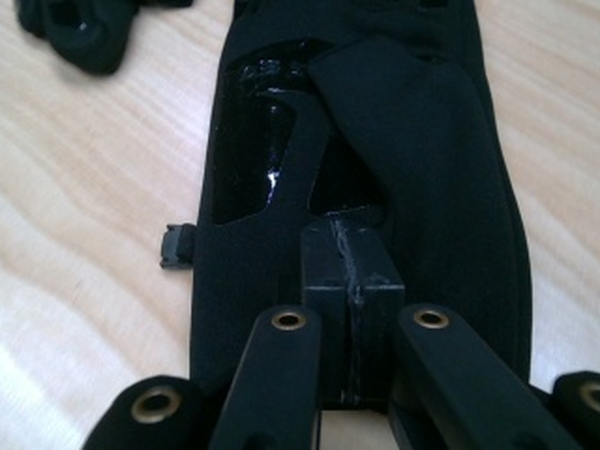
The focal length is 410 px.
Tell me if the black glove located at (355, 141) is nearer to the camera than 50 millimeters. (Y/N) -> N
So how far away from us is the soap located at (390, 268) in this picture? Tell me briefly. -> This photo doesn't show any soap.
